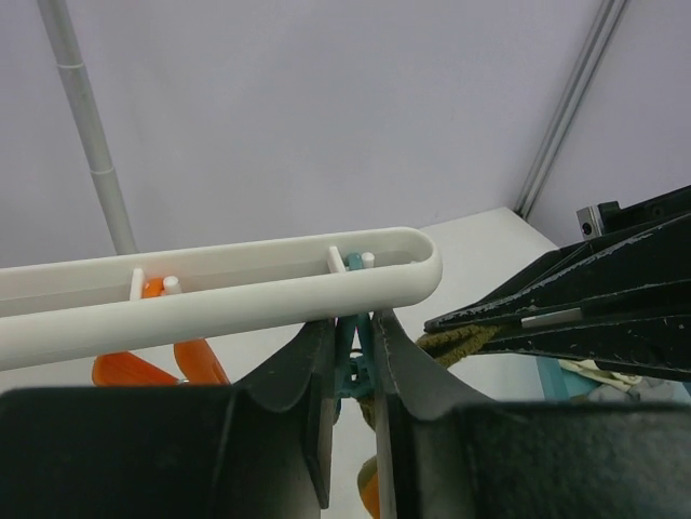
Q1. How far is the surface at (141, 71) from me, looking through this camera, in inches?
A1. Maybe 17.8in.

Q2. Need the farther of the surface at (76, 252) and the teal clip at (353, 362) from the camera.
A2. the surface at (76, 252)

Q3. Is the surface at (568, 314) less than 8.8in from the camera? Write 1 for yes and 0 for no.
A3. 1

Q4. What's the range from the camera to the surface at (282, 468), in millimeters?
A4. Somewhere near 56mm.

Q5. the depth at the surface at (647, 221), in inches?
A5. It's 6.7in away.

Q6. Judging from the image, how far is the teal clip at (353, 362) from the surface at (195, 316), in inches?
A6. Around 2.0in, point to point.

